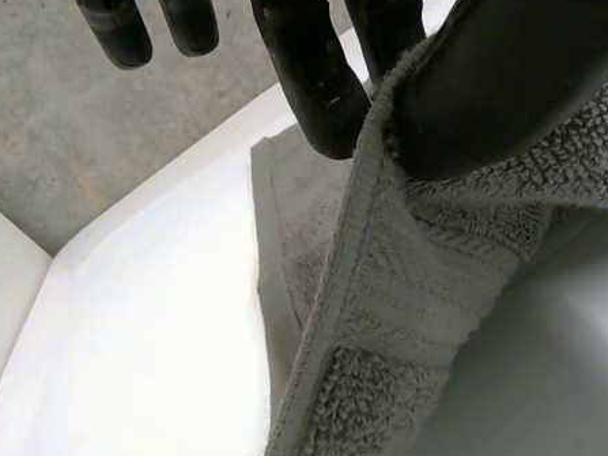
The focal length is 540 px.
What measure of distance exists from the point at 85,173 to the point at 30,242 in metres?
0.102

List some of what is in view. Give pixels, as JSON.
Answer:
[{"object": "towel", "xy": [460, 267]}]

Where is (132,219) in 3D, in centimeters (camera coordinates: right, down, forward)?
(-16.9, -0.9, 54.8)

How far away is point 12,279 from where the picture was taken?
0.582 meters

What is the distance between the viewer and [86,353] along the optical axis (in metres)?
0.395

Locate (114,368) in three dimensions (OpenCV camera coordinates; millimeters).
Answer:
(-118, 88, 351)

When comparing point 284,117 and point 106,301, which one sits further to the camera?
point 284,117

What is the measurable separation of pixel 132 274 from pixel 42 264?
25.7 centimetres

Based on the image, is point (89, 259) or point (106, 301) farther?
point (89, 259)

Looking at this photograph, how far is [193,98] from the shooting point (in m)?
0.670

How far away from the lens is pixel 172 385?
0.296m

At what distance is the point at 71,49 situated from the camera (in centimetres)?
62.1

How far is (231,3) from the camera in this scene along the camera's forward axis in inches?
25.07

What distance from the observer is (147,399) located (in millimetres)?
301

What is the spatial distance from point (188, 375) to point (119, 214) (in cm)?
38.5

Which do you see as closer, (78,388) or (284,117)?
(78,388)

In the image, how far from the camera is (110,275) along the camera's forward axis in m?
0.479

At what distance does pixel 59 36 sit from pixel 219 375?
50.1cm
